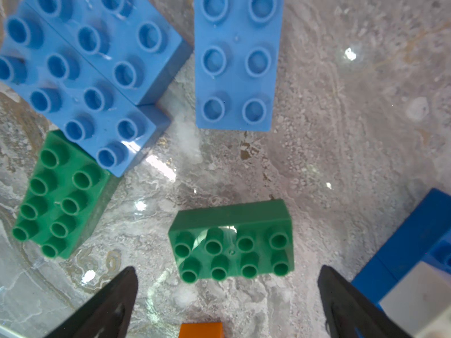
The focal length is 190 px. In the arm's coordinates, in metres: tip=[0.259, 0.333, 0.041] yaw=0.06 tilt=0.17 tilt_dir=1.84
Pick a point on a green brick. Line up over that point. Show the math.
Green brick: at (234, 240)
Going straight down, the gripper lands at: (227, 269)
Offset right in the picture ≈ 0.003 m
Offset up in the picture ≈ 0.016 m
Picture right, in the arm's axes = (cos(yaw), sin(yaw)) = (cos(0.06), sin(0.06)) = (0.998, 0.060)
Picture up, in the arm's axes = (-sin(yaw), cos(yaw)) = (-0.060, 0.998)
Move = offset right × picture right + offset up × picture up = 0.003 × (0.998, 0.060) + 0.016 × (-0.060, 0.998) = (0.002, 0.016) m
New position = tip + move = (0.259, 0.333) + (0.002, 0.016) = (0.261, 0.349) m
Length of the move = √(0.002² + 0.016²) = 0.016 m
Already lined up (within 0.02 m)? 0.016 < 0.02, so yes
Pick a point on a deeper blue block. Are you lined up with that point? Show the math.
Deeper blue block: at (238, 27)
Going straight down, the gripper lands at: (227, 269)
Offset right in the picture ≈ 0.003 m
Offset up in the picture ≈ 0.101 m
Picture right, in the arm's axes = (cos(yaw), sin(yaw)) = (cos(0.06), sin(0.06)) = (0.998, 0.060)
Picture up, in the arm's axes = (-sin(yaw), cos(yaw)) = (-0.060, 0.998)
Move = offset right × picture right + offset up × picture up = 0.003 × (0.998, 0.060) + 0.101 × (-0.060, 0.998) = (-0.003, 0.101) m
New position = tip + move = (0.259, 0.333) + (-0.003, 0.101) = (0.256, 0.434) m
Length of the move = √((-0.003)² + 0.101²) = 0.101 m
Lined up (within 0.02 m)? 0.101 ≥ 0.02, so no
